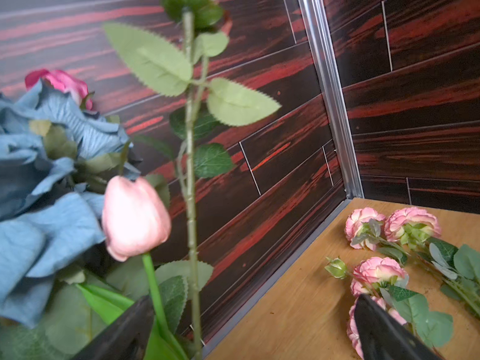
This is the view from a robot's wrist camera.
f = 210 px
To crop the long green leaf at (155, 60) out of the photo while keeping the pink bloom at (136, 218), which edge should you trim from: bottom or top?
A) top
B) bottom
A
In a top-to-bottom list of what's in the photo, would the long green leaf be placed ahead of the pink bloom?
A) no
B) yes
B
